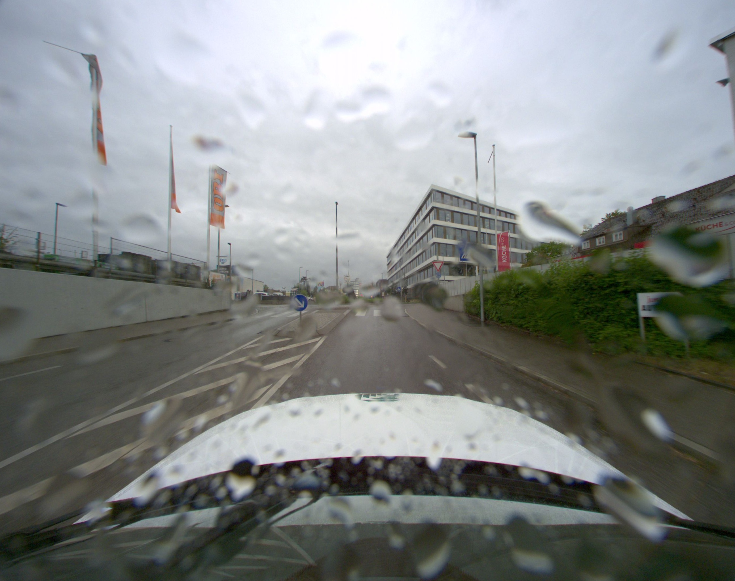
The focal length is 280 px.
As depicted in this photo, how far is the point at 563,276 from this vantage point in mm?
6778

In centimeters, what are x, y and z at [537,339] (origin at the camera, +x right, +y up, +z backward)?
(450, -135, -752)

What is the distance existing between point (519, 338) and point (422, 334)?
9.84ft

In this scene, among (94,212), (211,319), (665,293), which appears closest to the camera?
(665,293)

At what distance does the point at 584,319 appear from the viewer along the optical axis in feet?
20.4

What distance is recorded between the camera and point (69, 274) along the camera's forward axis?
386 inches

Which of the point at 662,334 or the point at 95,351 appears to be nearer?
the point at 662,334

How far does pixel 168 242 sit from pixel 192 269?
2.93 m

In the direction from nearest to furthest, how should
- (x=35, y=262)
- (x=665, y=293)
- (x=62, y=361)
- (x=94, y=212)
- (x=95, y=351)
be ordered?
(x=665, y=293), (x=62, y=361), (x=95, y=351), (x=35, y=262), (x=94, y=212)

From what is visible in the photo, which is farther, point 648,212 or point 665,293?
point 648,212

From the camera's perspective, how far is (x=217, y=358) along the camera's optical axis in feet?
20.0

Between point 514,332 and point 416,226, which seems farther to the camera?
point 416,226

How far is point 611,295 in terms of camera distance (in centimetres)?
566

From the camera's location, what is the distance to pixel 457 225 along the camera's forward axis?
1166 centimetres

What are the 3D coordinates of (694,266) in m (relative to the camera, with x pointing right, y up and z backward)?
(6.85, 0.46, -5.86)

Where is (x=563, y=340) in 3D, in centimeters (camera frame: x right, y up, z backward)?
(474, -126, -682)

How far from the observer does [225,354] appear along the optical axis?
652cm

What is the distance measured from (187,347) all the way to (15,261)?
6176 mm

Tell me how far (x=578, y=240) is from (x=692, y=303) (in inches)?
1392

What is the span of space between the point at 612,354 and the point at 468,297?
8105 millimetres

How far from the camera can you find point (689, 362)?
185 inches

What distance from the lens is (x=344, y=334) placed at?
31.8ft

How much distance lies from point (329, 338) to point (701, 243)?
9605 millimetres
